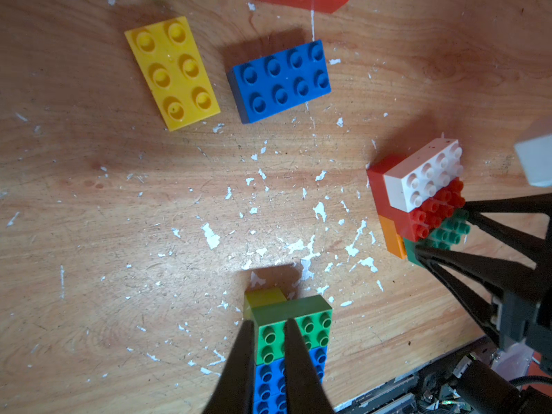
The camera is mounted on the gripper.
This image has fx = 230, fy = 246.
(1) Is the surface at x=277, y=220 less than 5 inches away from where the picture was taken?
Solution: no
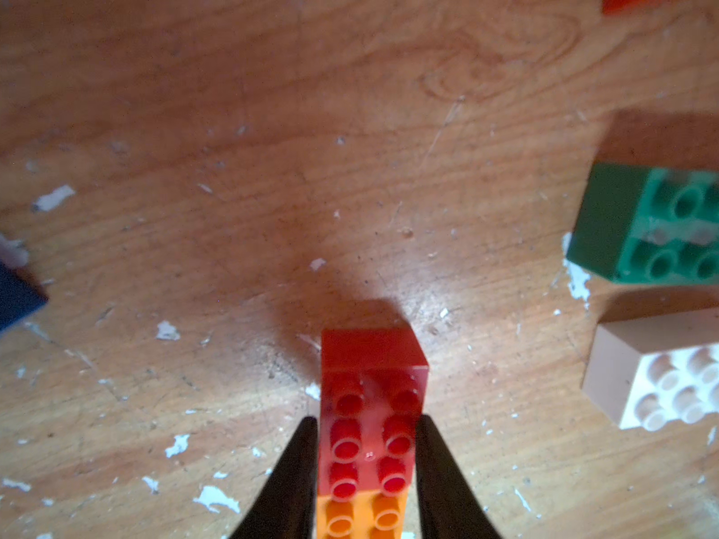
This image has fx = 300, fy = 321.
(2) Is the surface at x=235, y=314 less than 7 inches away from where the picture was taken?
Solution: yes
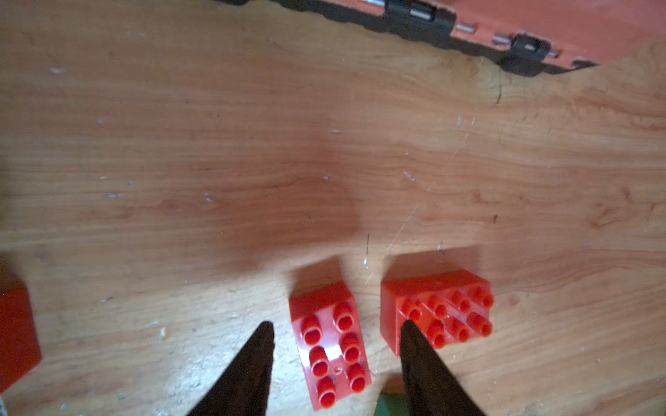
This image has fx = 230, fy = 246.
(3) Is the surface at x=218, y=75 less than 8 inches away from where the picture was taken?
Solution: yes
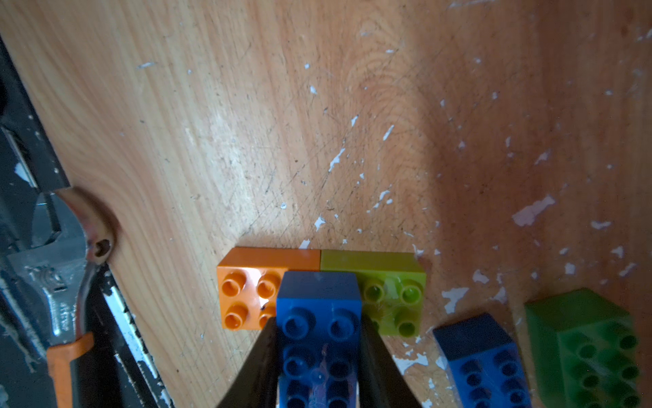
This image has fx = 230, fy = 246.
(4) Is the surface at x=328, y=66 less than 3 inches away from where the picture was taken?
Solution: no
